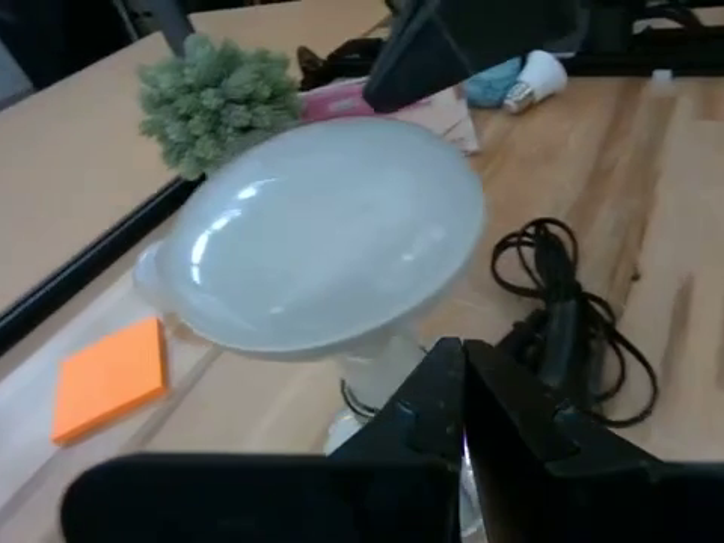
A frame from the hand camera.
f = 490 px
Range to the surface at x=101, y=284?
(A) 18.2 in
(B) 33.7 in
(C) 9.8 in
(A) 18.2 in

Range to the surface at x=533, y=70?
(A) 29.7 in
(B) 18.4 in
(B) 18.4 in

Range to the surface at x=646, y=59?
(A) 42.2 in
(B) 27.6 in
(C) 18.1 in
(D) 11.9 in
(C) 18.1 in

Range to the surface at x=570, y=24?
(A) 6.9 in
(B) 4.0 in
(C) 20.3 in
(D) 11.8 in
(A) 6.9 in

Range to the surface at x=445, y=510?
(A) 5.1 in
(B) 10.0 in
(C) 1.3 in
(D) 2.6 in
(C) 1.3 in

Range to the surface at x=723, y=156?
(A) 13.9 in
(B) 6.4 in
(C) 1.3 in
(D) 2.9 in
(A) 13.9 in

